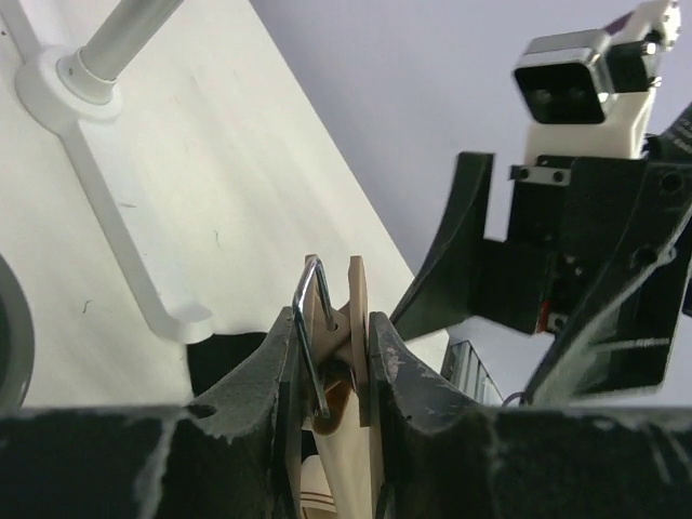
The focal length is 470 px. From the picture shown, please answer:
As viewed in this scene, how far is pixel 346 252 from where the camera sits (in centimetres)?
57.8

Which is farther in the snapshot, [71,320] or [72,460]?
[71,320]

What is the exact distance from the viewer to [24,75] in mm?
287

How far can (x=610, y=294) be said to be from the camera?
191mm

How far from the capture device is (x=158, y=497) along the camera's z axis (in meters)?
0.04

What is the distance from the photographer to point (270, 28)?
0.75 m

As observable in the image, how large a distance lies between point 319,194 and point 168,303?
0.32 meters

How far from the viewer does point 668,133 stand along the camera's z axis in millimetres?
266

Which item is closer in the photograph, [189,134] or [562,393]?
[562,393]

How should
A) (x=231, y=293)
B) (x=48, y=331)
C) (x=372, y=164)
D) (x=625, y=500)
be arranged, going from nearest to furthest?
1. (x=625, y=500)
2. (x=48, y=331)
3. (x=231, y=293)
4. (x=372, y=164)

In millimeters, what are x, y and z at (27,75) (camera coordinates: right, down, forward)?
(-197, -114, 286)

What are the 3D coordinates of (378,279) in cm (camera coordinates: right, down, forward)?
(4.4, 2.7, 62.5)

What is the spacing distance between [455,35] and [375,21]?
0.399 feet

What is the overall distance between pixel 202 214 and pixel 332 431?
0.28 meters

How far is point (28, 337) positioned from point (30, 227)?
0.375ft

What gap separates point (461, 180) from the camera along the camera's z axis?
27.4 cm

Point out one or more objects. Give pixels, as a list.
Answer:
- hanger (356,314)

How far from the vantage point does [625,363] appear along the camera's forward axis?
212 mm
